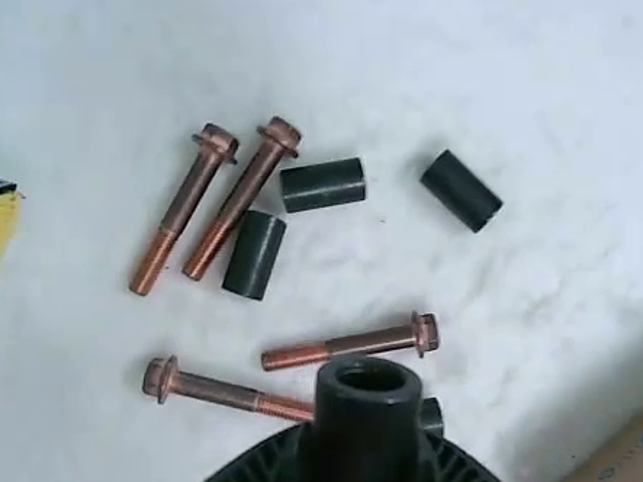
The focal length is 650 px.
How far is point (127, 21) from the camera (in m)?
0.270
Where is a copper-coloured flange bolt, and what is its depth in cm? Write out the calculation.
Pixel: (280, 135)
Edges: (214, 258), (288, 124)
Span in pixels = √((288 - 214)² + (258 - 124)²) = 153 px
Real span ≈ 6.2 cm
Distance = focal length × real span / span in pixels = 650 × 6.2 / 153 = 26.3 cm
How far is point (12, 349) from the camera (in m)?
0.270
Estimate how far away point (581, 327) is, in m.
0.285
